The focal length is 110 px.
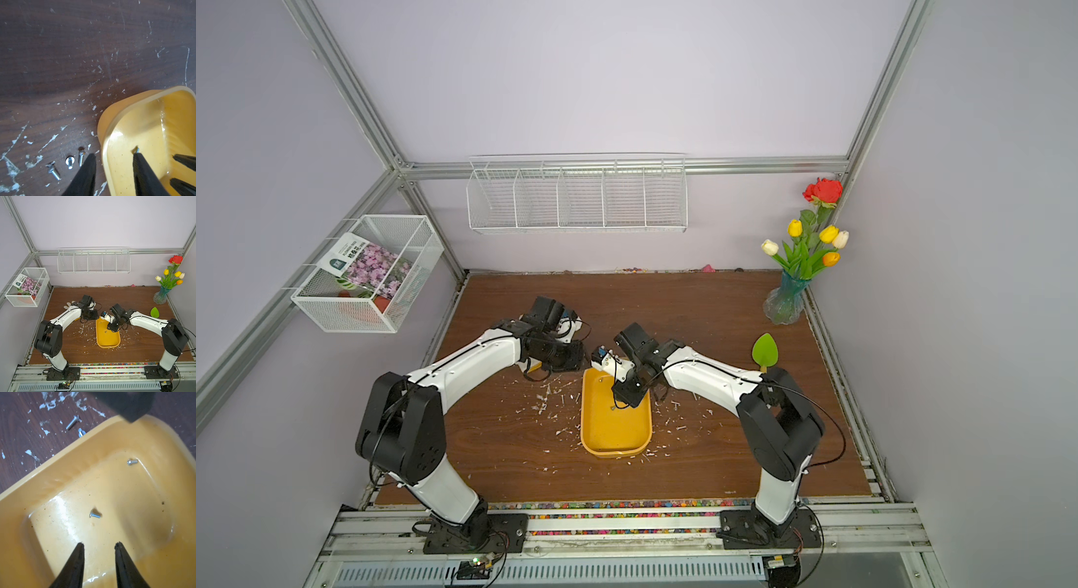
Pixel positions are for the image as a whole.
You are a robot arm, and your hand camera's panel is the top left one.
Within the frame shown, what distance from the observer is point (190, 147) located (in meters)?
0.18

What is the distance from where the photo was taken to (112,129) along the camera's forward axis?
0.10 meters

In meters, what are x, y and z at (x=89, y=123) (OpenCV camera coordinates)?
(-0.012, 0.037, 0.175)

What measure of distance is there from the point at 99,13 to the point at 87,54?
0.06m

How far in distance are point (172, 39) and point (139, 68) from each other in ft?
0.31

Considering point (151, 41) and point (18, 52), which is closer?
point (18, 52)

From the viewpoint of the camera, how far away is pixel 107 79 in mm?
174

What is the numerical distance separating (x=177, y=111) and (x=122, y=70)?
12.1 cm

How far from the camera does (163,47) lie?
195mm

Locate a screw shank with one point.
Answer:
[137, 150]

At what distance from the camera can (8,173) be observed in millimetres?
156

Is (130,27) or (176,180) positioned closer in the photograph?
(176,180)

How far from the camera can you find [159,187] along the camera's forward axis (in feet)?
0.19

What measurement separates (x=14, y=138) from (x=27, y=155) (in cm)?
2.6

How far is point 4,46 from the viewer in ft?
0.45

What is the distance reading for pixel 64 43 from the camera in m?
0.15

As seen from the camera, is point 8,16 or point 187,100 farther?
point 187,100

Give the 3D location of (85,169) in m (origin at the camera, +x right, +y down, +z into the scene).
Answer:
(-0.008, 0.045, 0.076)
